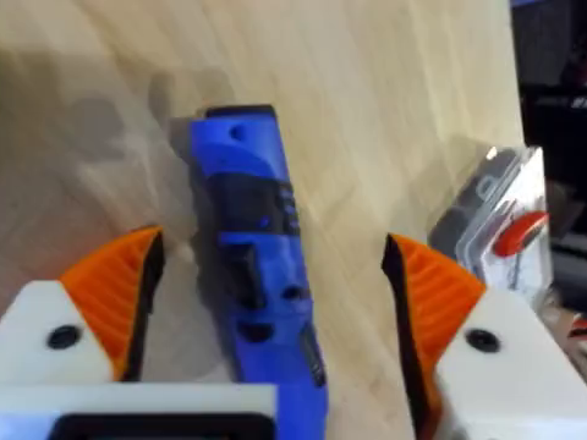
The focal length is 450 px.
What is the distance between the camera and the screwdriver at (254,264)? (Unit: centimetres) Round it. 19 cm.
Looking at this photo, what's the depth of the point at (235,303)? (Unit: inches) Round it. 8 in.
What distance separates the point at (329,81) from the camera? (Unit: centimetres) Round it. 25 cm.
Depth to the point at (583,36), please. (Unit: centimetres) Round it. 290 cm.
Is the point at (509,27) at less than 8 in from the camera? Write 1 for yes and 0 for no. 0
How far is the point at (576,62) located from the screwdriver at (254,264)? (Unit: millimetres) 3436 mm.
